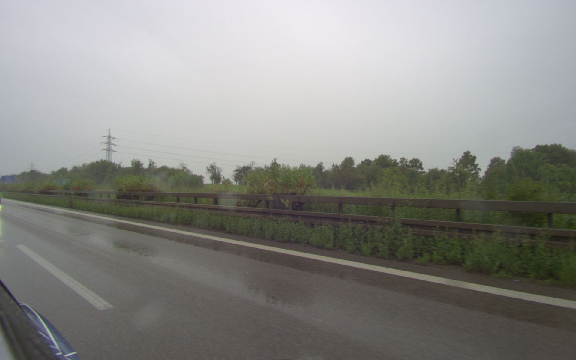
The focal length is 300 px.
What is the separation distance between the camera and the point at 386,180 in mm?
7315

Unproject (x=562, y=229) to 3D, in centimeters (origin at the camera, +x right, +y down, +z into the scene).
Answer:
(428, 75, 459)

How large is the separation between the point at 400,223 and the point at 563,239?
2433mm

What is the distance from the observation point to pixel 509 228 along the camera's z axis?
4.94 metres

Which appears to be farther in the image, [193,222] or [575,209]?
[193,222]

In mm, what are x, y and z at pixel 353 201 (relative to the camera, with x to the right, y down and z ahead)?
(1679, 530, 7179)

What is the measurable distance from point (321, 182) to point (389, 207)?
2199 millimetres

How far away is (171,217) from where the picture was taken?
39.2 feet

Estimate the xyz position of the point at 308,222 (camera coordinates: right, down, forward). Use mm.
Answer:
(653, 1082, 7734)

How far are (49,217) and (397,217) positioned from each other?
16.6m

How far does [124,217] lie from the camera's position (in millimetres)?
14321

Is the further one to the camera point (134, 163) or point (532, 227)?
point (134, 163)

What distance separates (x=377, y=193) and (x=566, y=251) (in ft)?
12.4

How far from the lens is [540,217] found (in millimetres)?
5125

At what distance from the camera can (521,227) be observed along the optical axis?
4.98 metres

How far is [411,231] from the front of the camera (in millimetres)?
6048

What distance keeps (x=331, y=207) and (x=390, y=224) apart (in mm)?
1890

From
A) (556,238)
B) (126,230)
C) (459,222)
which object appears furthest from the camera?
(126,230)

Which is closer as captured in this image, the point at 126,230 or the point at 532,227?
the point at 532,227

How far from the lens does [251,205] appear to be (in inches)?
384

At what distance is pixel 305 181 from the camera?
870 centimetres

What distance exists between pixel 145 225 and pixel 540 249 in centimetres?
1131

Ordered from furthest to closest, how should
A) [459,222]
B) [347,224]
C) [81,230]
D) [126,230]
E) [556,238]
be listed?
[126,230] → [81,230] → [347,224] → [459,222] → [556,238]
